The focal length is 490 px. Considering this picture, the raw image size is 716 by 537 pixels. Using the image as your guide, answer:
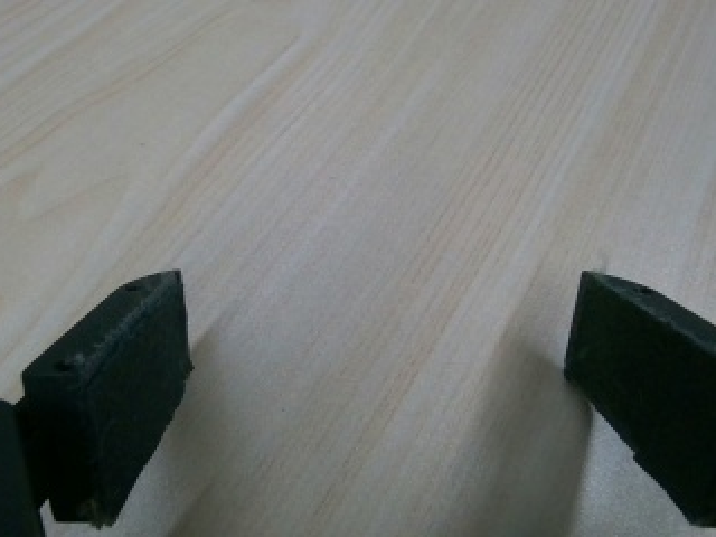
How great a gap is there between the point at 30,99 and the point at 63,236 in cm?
5.2

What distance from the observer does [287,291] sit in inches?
4.39

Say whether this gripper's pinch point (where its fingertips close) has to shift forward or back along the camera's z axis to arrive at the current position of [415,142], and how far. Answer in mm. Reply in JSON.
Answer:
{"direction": "forward", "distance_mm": 20}

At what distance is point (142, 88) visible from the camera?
14.0 cm

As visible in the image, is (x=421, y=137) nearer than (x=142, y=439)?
No

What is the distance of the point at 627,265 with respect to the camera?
11.9 cm

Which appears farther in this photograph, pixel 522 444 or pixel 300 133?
pixel 300 133

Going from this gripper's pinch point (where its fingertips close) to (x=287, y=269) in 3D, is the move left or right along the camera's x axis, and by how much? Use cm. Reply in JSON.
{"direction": "left", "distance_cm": 2.1}

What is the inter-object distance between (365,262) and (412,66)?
70mm

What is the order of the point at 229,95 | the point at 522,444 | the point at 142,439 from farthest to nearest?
the point at 229,95 → the point at 522,444 → the point at 142,439

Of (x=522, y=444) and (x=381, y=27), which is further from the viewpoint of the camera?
(x=381, y=27)

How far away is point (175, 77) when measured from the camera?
0.143m

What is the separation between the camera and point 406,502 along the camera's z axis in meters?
0.092

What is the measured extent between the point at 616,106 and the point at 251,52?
110mm

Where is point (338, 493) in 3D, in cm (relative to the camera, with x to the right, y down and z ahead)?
(-0.4, 4.3, 9.2)

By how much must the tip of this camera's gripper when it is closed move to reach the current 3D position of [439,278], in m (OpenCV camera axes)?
(0.015, -0.005, 0.001)

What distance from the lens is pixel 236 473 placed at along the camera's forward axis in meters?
0.093

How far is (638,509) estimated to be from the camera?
3.69 inches

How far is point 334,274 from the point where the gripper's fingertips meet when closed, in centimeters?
1.2

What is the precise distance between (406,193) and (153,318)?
73mm

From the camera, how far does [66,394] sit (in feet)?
0.188

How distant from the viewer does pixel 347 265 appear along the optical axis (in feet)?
0.379

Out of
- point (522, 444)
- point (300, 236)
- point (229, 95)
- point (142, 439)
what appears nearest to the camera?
point (142, 439)

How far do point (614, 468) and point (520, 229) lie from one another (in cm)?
5.6

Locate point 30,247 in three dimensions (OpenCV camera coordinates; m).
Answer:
(-0.080, -0.005, 0.114)

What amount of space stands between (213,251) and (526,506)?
0.282 feet

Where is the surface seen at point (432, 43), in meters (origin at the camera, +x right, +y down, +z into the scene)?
(0.023, -0.071, 0.153)
